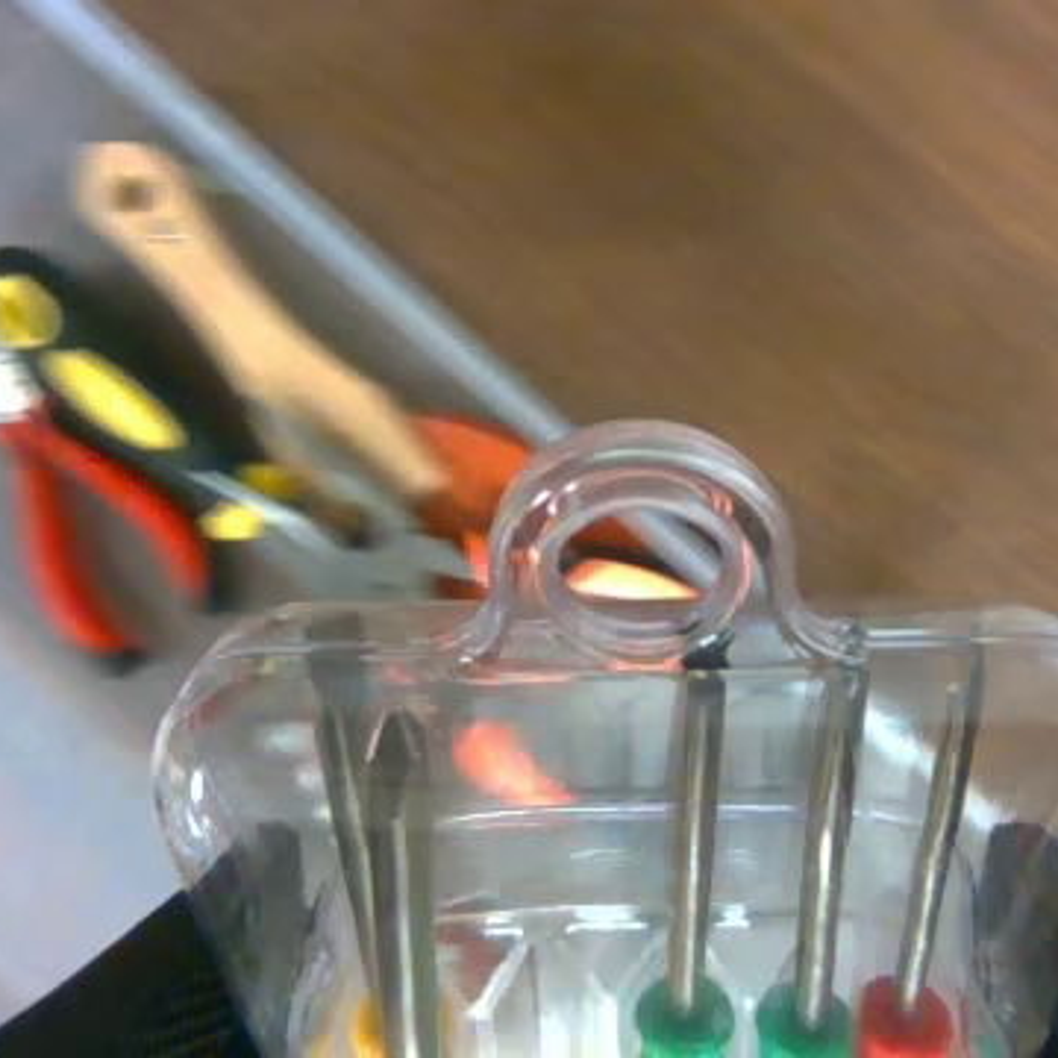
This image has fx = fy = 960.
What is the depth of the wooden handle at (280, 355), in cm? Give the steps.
Real span ≈ 13.3 cm
Opposite edges: (88, 146), (416, 503)
Span in pixels = √((416 − 88)² + (503 − 146)²) = 485 px
Distance = focal length × real span / span in pixels = 960 × 13.3 / 485 = 26.3 cm
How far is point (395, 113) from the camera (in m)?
0.276
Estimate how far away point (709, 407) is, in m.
0.280
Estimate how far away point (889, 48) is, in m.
0.267
